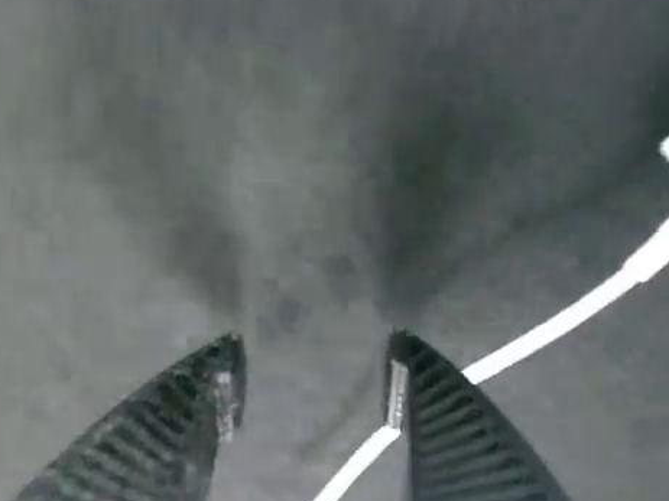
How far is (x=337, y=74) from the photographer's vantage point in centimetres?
10.5

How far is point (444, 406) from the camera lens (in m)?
0.108

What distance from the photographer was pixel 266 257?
12.2cm

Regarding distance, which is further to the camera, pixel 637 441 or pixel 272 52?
pixel 637 441

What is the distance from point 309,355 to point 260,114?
0.173 feet

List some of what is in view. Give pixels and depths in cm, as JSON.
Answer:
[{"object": "tube", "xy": [562, 314], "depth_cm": 13.2}]

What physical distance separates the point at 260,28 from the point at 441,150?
0.118ft

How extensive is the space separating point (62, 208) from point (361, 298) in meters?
0.058

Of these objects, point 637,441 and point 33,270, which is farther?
point 637,441

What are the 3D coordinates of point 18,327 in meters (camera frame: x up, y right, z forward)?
(-0.015, -0.064, 0.128)

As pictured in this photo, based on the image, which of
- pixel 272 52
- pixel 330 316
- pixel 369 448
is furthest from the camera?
pixel 369 448

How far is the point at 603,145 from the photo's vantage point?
4.47 inches

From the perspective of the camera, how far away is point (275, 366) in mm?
136

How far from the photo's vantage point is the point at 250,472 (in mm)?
154

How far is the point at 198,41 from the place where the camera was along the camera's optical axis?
0.101m

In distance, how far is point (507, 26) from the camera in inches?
4.03

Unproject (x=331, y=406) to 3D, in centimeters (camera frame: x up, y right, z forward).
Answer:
(-3.4, -0.1, 14.4)

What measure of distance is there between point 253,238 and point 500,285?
0.048 meters
